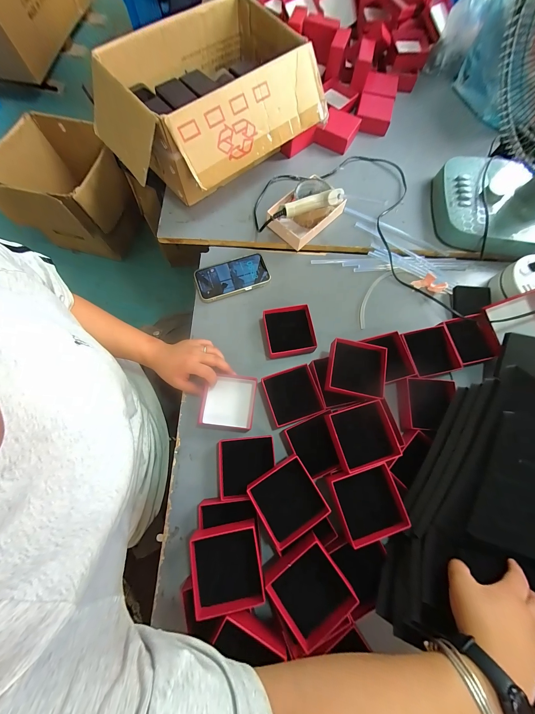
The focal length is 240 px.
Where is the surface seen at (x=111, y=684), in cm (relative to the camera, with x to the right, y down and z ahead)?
(-10.2, 21.4, 15.8)

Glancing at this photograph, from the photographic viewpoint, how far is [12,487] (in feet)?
0.652

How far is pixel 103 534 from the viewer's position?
216mm

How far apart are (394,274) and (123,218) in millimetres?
1433

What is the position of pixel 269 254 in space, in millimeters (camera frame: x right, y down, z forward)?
(4, -226, 534)

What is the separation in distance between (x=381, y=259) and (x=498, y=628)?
1.841 feet

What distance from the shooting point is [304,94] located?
483 millimetres

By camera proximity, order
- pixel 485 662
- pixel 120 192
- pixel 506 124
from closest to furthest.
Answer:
pixel 485 662
pixel 506 124
pixel 120 192

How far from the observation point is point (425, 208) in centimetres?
57.0

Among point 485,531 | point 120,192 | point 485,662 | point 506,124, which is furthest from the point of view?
point 120,192

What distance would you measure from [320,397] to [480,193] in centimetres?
58.0

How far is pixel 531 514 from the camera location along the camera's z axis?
0.317 metres

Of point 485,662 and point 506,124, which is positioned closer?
point 485,662

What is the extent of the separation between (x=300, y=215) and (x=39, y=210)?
4.392 ft

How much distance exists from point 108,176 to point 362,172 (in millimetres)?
1239

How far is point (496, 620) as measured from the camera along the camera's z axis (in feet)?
0.778

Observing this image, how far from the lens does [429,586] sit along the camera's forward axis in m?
0.297

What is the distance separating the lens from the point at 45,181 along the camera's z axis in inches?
46.98

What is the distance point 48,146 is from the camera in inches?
46.89

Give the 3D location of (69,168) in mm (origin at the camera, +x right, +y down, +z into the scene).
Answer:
(-1014, -966, 1243)

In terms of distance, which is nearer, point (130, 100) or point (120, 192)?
point (130, 100)

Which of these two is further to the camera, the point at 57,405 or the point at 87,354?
the point at 87,354

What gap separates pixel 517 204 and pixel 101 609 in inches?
37.39
